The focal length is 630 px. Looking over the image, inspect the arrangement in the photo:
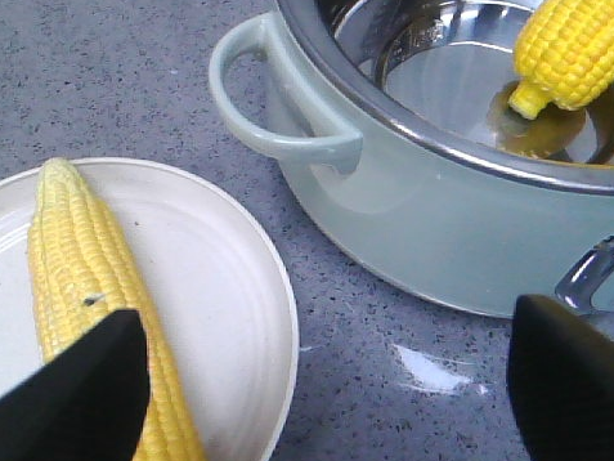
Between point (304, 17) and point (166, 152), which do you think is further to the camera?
point (166, 152)

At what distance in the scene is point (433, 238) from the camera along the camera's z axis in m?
0.255

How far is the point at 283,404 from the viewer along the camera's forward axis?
0.921 ft

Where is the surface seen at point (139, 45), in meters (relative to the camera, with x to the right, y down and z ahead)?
(-0.109, -0.120, 0.412)

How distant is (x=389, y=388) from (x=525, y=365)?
0.675ft

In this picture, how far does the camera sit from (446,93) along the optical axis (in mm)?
362

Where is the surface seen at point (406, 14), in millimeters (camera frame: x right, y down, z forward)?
(59, -129, 372)

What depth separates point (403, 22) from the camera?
37.1cm

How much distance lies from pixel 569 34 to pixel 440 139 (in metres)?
0.126

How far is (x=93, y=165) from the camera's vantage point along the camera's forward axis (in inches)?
13.35

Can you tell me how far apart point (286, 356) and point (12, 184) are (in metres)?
0.168

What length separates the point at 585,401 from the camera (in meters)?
0.091

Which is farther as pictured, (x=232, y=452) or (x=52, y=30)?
(x=52, y=30)

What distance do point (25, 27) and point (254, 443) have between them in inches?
12.11

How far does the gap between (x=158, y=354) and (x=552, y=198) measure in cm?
17.2

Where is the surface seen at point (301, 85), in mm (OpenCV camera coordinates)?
(-2, -56, 242)

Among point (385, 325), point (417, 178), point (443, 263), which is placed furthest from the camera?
point (385, 325)

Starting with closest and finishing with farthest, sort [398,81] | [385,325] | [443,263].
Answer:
[443,263] < [385,325] < [398,81]

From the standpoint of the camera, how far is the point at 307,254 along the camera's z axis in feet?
1.124

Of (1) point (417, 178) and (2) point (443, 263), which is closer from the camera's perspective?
(1) point (417, 178)

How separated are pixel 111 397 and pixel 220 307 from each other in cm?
22.0

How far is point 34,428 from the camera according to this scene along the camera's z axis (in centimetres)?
8.1

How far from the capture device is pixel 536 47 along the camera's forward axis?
0.985 ft
